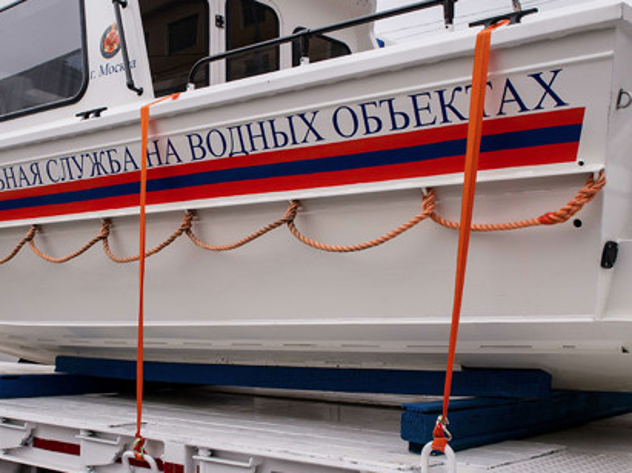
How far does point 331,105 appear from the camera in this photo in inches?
125

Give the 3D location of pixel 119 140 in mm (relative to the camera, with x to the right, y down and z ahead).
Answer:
(-834, -407, 3755)

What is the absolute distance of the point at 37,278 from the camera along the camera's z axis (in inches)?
173

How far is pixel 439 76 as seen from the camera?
2.95 meters

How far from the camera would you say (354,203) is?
3.26m

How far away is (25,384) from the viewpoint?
445 centimetres

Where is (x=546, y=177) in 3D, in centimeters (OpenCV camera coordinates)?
(71, -18, 286)

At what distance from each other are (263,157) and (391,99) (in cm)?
59

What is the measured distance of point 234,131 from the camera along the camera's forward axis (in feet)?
11.2

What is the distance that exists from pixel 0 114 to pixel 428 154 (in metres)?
2.47

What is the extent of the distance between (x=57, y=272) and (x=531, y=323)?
233 centimetres

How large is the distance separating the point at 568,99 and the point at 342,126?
77 cm

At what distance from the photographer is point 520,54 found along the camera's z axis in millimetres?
2834

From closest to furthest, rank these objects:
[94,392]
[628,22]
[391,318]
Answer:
[628,22] → [391,318] → [94,392]

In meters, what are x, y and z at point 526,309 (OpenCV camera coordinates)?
(0.69, 0.24, 3.03)

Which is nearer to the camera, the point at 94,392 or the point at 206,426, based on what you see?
the point at 206,426

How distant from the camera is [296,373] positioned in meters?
3.93

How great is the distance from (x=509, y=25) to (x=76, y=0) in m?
2.27

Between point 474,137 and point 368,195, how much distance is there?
529mm

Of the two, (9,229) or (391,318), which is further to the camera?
(9,229)

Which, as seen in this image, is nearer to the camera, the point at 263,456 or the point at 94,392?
the point at 263,456

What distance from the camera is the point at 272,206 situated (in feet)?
11.3

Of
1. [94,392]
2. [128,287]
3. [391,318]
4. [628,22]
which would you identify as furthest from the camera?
[94,392]
